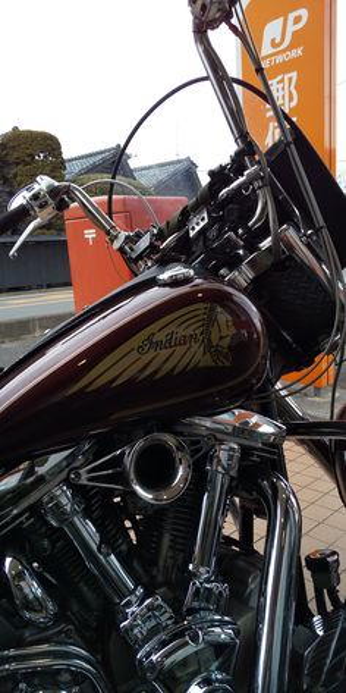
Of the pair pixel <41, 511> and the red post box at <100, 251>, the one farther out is the red post box at <100, 251>.
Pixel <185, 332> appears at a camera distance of six feet.
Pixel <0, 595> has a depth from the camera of six feet.
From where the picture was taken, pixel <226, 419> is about six feet away.
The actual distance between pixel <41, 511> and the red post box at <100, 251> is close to nine feet.
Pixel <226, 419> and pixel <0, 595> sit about two feet from each other.
